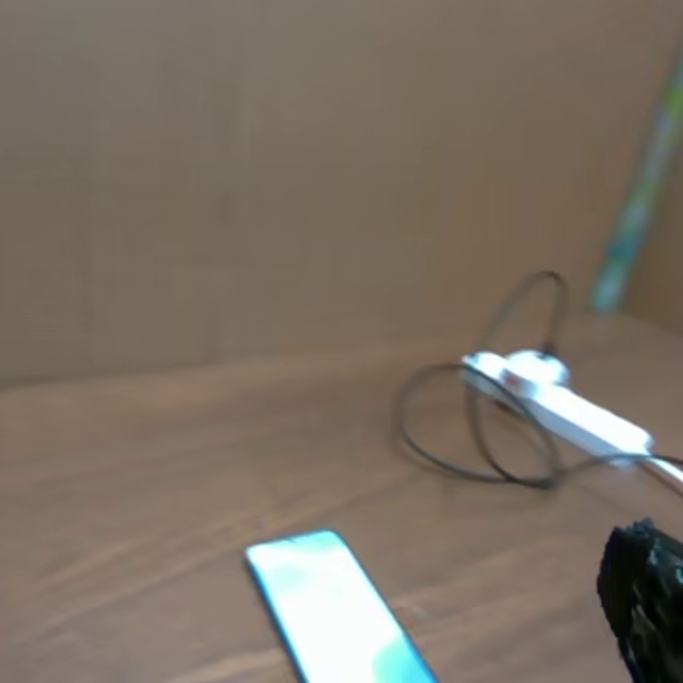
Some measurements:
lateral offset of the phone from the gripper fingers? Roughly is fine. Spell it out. right four centimetres
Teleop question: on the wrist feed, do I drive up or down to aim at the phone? down
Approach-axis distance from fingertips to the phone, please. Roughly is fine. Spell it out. nineteen centimetres
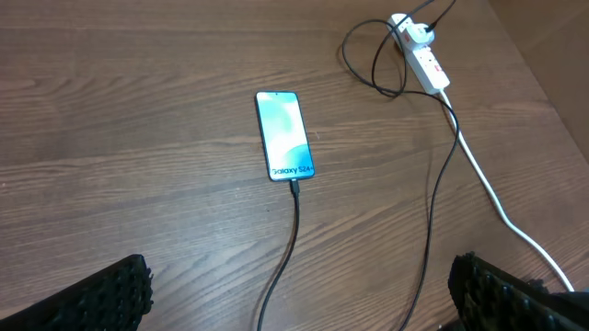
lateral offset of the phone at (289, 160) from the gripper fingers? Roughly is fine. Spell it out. left one centimetre
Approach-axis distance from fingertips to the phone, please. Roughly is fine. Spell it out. thirty-six centimetres
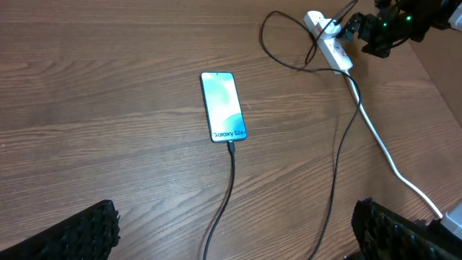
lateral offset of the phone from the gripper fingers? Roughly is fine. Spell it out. left one centimetre
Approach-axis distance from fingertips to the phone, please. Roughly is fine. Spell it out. thirty-six centimetres
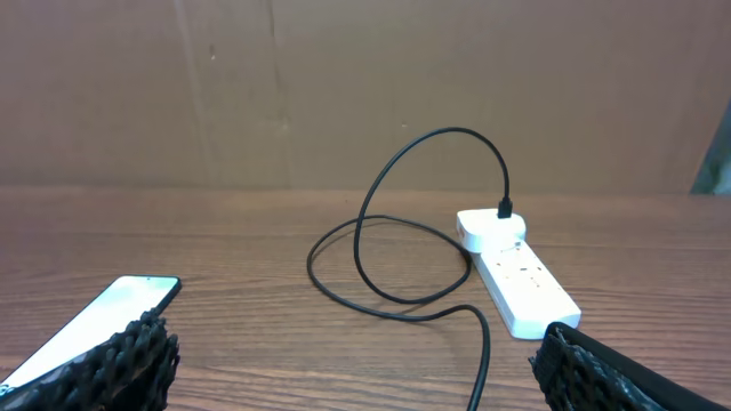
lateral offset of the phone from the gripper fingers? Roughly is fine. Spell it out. left twenty-four centimetres
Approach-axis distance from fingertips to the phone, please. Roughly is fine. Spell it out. twenty-four centimetres
